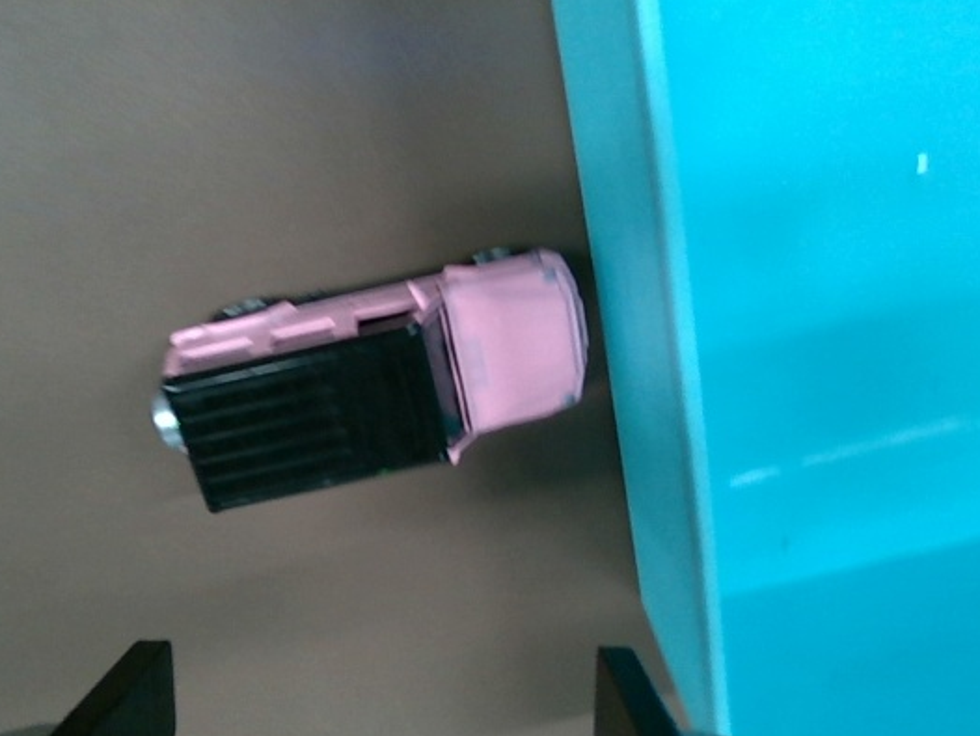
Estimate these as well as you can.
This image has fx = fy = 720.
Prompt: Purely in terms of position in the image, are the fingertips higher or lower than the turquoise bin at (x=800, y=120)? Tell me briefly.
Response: In the image, the fingertips appear lower than the turquoise bin at (x=800, y=120).

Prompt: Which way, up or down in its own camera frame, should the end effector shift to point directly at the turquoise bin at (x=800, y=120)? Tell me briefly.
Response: I'd say up.

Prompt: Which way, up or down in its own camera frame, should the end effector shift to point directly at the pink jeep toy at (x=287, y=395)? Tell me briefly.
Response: I'd say up.

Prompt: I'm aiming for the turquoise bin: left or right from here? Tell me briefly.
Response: Right, no doubt.

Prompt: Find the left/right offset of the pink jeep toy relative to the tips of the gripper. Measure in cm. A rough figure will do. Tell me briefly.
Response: Probably 3 centimetres to the left.

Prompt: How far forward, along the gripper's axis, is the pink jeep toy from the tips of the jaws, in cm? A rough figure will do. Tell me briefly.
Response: About 4 centimetres, forward only.

